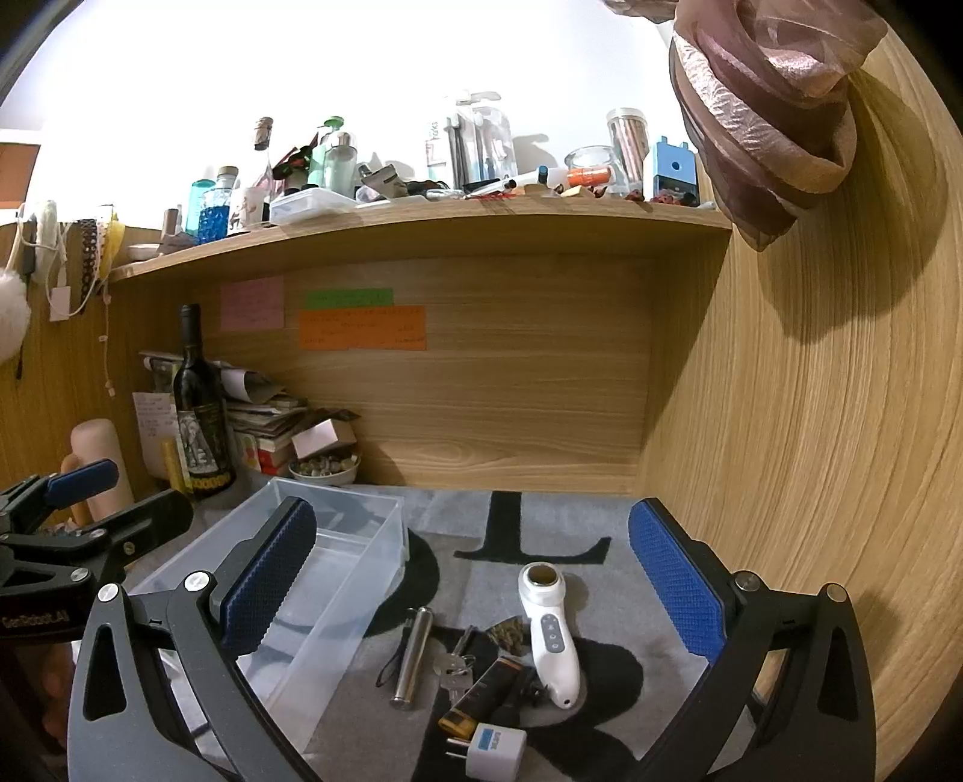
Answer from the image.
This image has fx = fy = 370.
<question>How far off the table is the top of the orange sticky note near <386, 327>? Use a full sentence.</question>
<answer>The top of the orange sticky note near <386, 327> is 248 mm above the table.</answer>
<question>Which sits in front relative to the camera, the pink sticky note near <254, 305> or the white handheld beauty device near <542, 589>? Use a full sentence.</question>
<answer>Between the white handheld beauty device near <542, 589> and the pink sticky note near <254, 305>, the nearer to the camera turns out to be the white handheld beauty device.</answer>
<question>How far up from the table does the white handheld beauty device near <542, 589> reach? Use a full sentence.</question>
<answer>In this pose, the height of the white handheld beauty device near <542, 589> is 32 mm.</answer>
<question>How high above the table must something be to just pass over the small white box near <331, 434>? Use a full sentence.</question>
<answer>The top of the small white box near <331, 434> is 100 mm above the table.</answer>
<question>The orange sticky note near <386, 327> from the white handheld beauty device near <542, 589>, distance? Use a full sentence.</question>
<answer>The distance separating the orange sticky note near <386, 327> and the white handheld beauty device near <542, 589> is roughly 398 mm.</answer>
